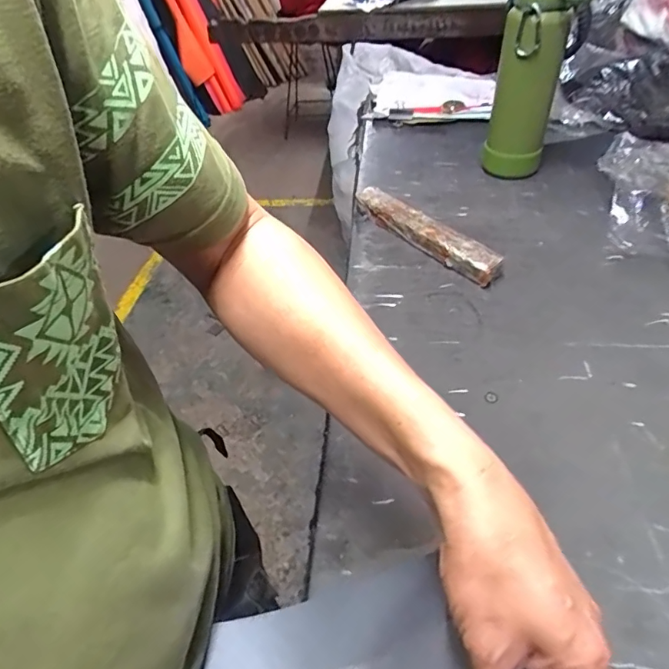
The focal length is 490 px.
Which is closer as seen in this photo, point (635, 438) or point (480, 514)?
point (480, 514)

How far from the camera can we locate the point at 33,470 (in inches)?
8.25

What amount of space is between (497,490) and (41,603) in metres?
0.212

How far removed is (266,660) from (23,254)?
30.1cm

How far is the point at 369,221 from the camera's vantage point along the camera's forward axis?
75.4 centimetres

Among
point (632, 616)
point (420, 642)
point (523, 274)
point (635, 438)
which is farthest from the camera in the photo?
point (523, 274)

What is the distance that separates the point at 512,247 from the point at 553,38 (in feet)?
1.139

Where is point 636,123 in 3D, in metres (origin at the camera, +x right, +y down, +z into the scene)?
(0.625, -0.437, 1.010)

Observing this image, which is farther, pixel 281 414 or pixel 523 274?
pixel 281 414

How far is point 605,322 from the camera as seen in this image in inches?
21.56

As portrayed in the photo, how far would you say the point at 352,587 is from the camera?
1.193 feet

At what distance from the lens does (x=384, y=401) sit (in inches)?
10.78

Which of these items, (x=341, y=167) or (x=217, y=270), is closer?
(x=217, y=270)

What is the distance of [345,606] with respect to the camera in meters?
0.354

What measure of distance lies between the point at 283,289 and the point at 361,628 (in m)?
0.237

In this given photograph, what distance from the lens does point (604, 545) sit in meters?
0.385

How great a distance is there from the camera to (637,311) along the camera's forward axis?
54.8 centimetres

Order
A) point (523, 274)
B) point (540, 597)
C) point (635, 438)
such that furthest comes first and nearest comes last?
point (523, 274) > point (635, 438) > point (540, 597)

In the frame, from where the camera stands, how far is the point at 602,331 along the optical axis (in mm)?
542

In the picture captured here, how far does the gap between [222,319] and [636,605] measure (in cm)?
36.3

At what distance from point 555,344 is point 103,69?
490 mm

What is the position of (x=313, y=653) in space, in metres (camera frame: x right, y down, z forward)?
(-0.014, 0.218, 0.334)

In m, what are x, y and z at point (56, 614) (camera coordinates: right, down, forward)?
(-0.123, 0.124, 0.216)
